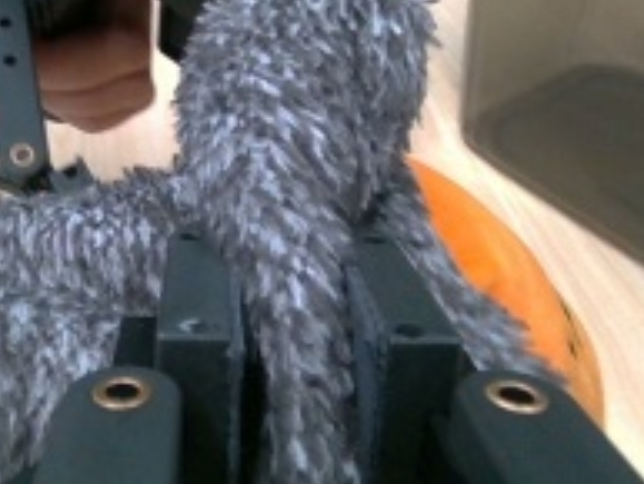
1. Would the grey cloth at (298,95) be more than 190 millimeters from the camera in this shot?
(a) No (b) Yes
(a) No
2. What's the distance to the spot at (95,55) from the camera position?
(a) 154 millimeters (b) 219 millimeters
(b) 219 millimeters
3. checking depth order, the spot at (178,358) or the spot at (635,228) nearer the camera?
(a) the spot at (178,358) (b) the spot at (635,228)
(a) the spot at (178,358)
4. What depth would a depth sensor at the camera report for the spot at (195,208)?
(a) 95 millimeters (b) 60 millimeters (c) 38 millimeters (d) 24 millimeters
(a) 95 millimeters
5. Estimate the distance from the camera to the spot at (425,418).
(a) 76 millimeters (b) 51 millimeters
(a) 76 millimeters
6. Estimate the camera's range to the spot at (298,378).
(a) 52 millimeters (b) 81 millimeters (c) 33 millimeters
(b) 81 millimeters
7. Could you work out the distance between the grey cloth at (298,95) and the spot at (298,378)?
(a) 39 millimeters (b) 26 millimeters
(a) 39 millimeters
8. Work out how far the spot at (218,221) is from the camera's viewpoint.
(a) 318 millimeters (b) 170 millimeters (c) 595 millimeters (d) 91 millimeters
(d) 91 millimeters
